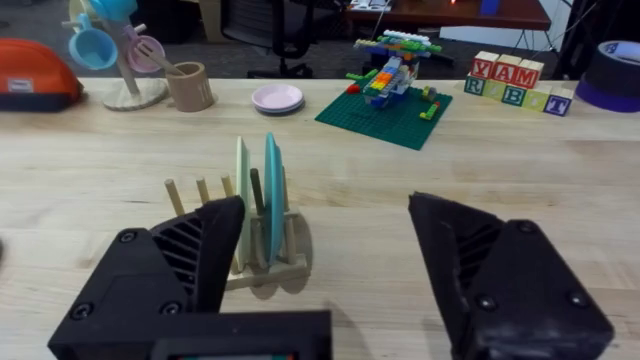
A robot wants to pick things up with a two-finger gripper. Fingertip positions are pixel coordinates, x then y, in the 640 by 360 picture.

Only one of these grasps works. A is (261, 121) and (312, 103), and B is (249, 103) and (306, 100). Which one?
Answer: B

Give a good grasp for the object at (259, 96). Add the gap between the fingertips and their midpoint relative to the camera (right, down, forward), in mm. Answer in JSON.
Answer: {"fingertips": [[249, 105], [306, 100]], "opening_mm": 90, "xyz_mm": [-72, -113, 575]}

